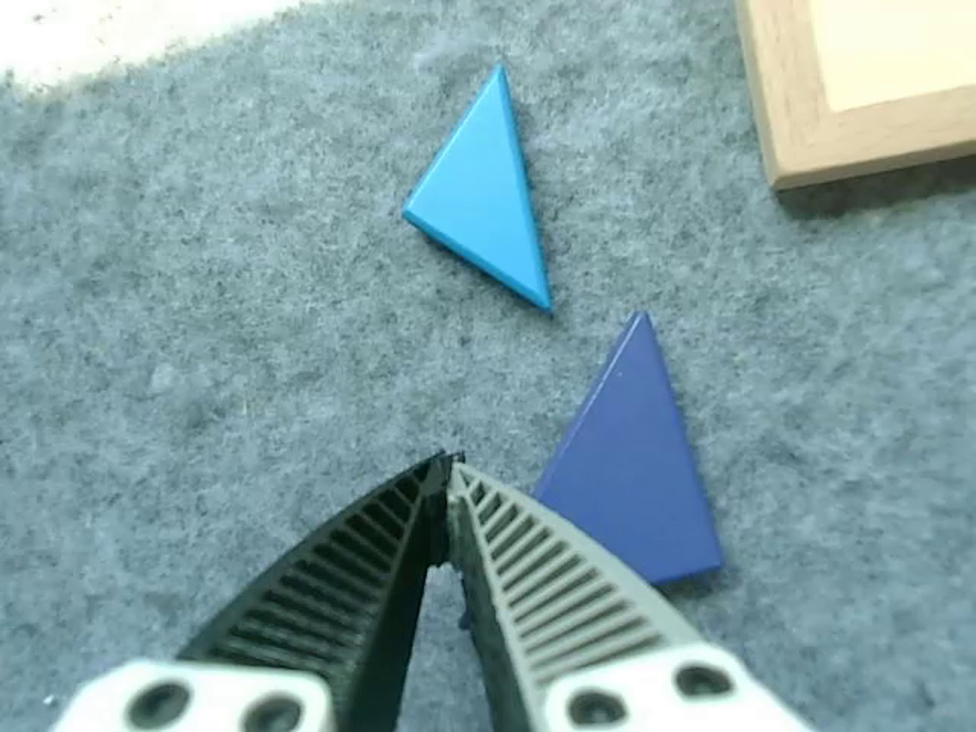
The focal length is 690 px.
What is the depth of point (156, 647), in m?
0.15
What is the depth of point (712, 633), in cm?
12.4
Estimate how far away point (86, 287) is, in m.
0.15
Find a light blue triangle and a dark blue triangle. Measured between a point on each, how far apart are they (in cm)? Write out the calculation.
Light blue triangle: pixel (481, 189), depth ≈ 12.8 cm
Dark blue triangle: pixel (627, 456), depth ≈ 12.0 cm
Gap across the image ≈ 5.5 cm
Depth gap = 12.8 - 12.0 = 0.8 cm
Straight-line distance = √(gap across the image² + depth gap²) = √(5.5² + 0.8²) = 5.6 cm
